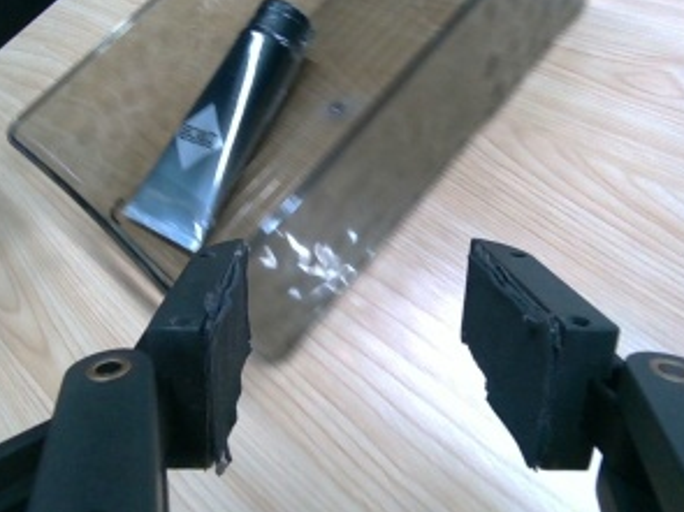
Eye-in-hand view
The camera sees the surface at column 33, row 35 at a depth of 41.5 centimetres.
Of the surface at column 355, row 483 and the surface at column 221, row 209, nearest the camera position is the surface at column 355, row 483.
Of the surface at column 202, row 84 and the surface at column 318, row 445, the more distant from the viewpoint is the surface at column 202, row 84.
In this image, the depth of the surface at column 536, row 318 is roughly 7.7 centimetres.
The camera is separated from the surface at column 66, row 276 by 27.7 centimetres.
